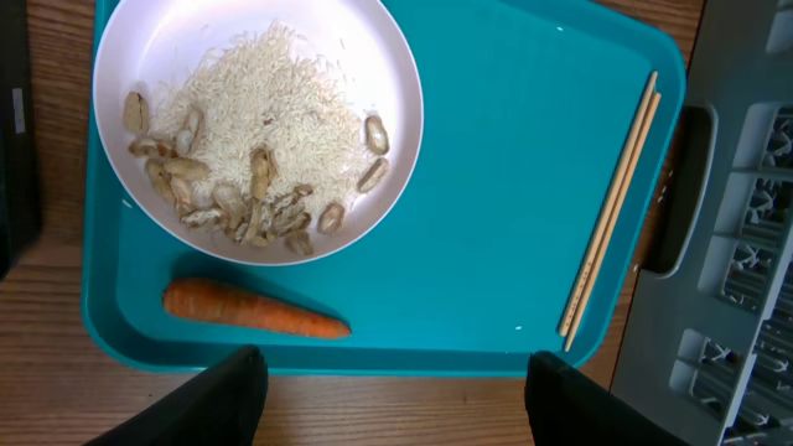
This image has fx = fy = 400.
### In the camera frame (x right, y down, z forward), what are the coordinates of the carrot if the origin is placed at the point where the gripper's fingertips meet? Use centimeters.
(-12.1, 1.2, 15.2)

